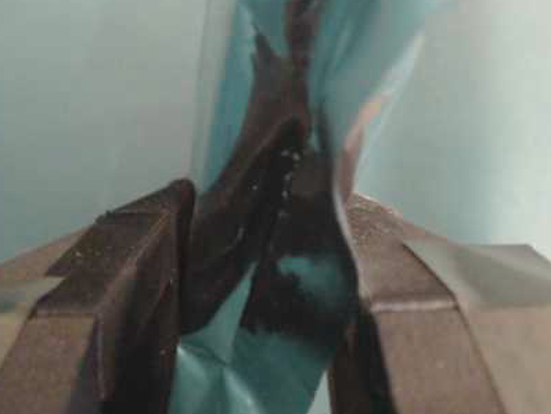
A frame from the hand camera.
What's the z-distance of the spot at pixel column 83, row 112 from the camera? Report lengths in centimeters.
The camera is 14.8cm from the spot at pixel column 83, row 112.
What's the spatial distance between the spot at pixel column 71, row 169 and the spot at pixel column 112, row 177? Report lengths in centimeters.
Approximately 0.7cm.
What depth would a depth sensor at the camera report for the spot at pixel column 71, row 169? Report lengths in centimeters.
Around 14.1cm.
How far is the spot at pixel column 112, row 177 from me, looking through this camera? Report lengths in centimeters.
14.2cm, roughly.
